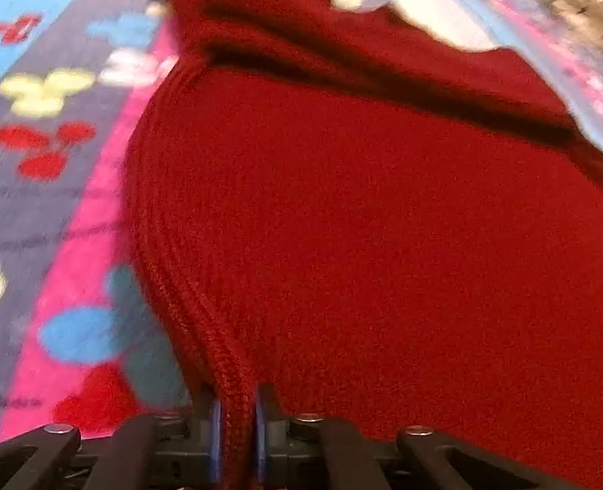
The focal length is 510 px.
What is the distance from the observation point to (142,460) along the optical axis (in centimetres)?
7.9

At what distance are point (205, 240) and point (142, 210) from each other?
0.034 meters

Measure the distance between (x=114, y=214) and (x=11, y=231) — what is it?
56 millimetres

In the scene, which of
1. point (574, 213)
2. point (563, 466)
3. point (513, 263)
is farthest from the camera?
point (574, 213)

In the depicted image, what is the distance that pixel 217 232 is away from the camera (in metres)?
0.255

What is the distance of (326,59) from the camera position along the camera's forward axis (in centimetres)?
40.8

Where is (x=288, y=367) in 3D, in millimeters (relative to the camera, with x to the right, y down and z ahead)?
(-5, 51, 208)

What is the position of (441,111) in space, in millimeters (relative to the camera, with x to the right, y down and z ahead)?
(130, -122, 442)

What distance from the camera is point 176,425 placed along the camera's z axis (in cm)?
10.1

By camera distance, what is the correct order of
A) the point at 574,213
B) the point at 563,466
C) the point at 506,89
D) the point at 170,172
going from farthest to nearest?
the point at 506,89 > the point at 574,213 > the point at 170,172 > the point at 563,466

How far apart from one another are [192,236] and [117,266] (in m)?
0.040

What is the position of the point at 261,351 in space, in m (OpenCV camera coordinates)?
(-0.017, 0.045, 0.209)

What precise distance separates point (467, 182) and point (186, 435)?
0.318 metres

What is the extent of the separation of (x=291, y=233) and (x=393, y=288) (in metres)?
0.061

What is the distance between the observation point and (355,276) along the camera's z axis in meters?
0.260

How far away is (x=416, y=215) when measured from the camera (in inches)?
12.40

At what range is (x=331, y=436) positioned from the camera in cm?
9.4

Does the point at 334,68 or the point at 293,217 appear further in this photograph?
the point at 334,68

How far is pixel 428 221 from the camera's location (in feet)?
1.031

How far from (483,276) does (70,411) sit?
239 mm

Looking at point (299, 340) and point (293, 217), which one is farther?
point (293, 217)

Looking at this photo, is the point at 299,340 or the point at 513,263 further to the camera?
the point at 513,263

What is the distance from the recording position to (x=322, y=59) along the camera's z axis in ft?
1.336
